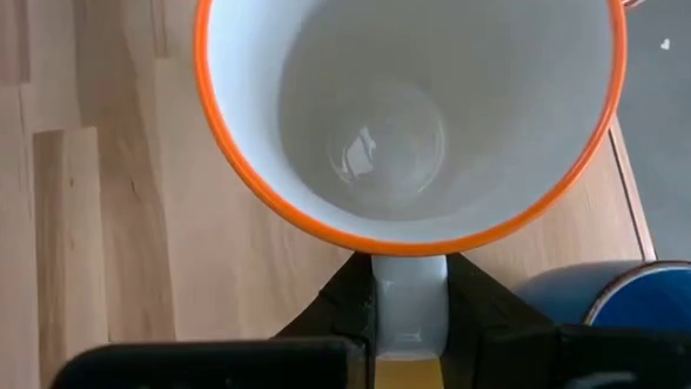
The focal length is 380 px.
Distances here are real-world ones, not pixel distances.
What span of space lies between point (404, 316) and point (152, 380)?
2.22 inches

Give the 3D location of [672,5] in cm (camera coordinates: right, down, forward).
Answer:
(117.8, -68.2, 130.1)

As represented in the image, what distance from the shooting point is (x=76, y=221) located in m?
0.28

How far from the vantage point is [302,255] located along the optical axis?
277mm

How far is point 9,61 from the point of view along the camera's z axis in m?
0.30

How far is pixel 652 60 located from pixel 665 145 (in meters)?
0.31

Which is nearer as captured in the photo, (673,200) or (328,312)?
(328,312)

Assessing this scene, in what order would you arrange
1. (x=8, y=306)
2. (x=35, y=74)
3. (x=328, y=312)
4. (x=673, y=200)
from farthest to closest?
1. (x=673, y=200)
2. (x=35, y=74)
3. (x=8, y=306)
4. (x=328, y=312)

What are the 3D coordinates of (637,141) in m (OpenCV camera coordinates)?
(0.970, -0.175, 1.204)

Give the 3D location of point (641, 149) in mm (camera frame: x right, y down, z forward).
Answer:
(979, -148, 1199)

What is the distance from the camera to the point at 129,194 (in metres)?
0.28

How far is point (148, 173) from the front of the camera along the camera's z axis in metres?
0.28

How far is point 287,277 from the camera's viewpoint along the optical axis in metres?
0.27

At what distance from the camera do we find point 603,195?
244 millimetres

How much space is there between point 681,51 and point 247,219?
168.0 centimetres

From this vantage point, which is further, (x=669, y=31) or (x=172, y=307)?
(x=669, y=31)

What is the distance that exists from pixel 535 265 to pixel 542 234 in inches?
0.81

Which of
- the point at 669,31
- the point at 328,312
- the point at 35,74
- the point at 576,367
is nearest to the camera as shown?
the point at 576,367

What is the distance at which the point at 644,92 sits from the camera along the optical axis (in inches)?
48.71

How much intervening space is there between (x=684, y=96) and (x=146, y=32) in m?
1.63

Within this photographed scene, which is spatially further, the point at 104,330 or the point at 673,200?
the point at 673,200

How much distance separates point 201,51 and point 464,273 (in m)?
0.07

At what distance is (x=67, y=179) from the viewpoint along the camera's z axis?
0.28 metres
